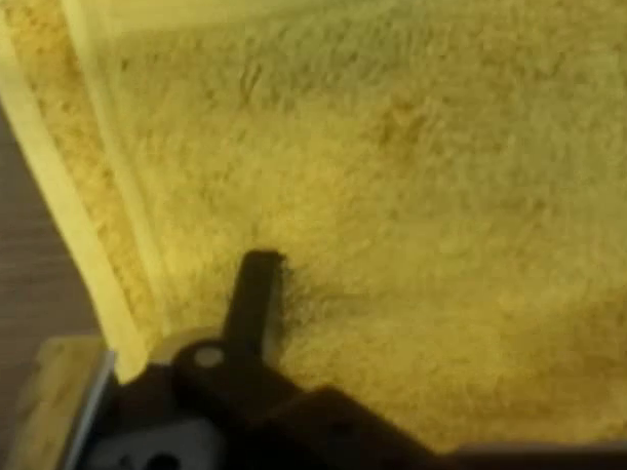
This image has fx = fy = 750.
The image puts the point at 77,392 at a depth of 10.7 cm.
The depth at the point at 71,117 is 15.2 cm.
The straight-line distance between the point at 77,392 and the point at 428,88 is 8.3 cm.
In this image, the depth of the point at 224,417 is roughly 10.5 cm.
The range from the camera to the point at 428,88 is 14.4 cm.
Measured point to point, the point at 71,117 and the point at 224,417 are 7.7 cm apart.
